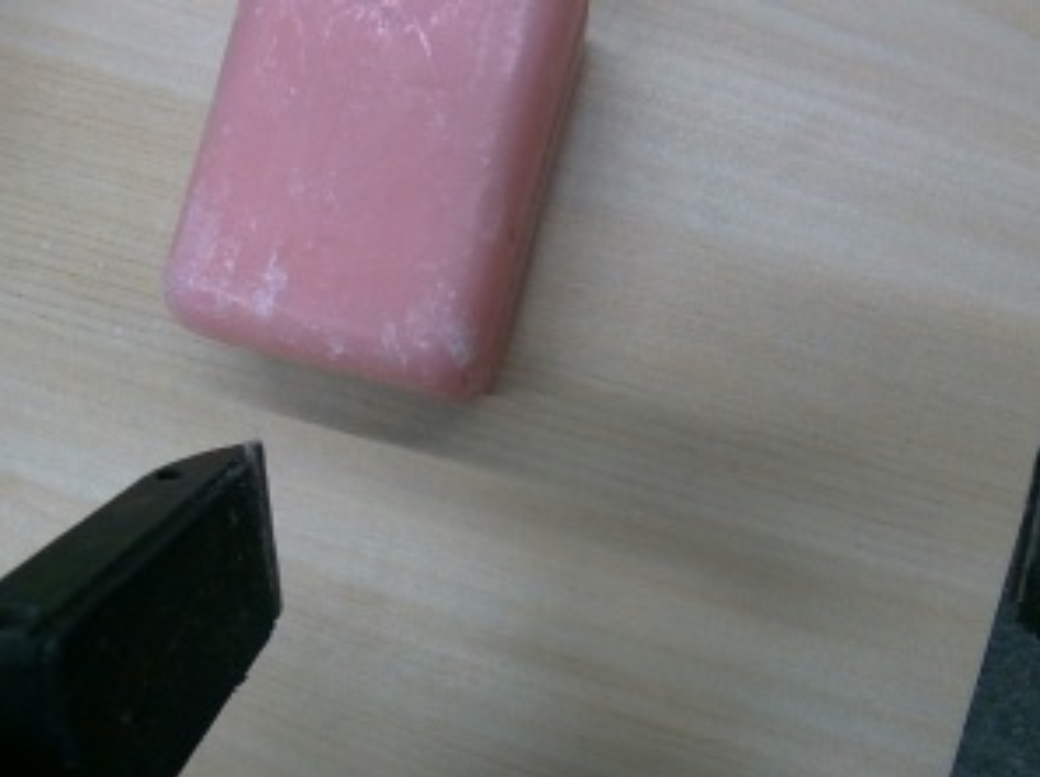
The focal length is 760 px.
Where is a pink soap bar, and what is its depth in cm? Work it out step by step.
Pixel: (358, 229)
Endpoints: (209, 120), (537, 205)
Size in pixels = √((537 − 209)² + (205 − 120)²) = 339 px
Physical size ≈ 5.3 cm
Depth = focal length × physical size ÷ size in pixels = 760 × 5.3 ÷ 339 = 11.9 cm
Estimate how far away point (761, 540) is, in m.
0.140
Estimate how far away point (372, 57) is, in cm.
11.7
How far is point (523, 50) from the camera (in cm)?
11.7
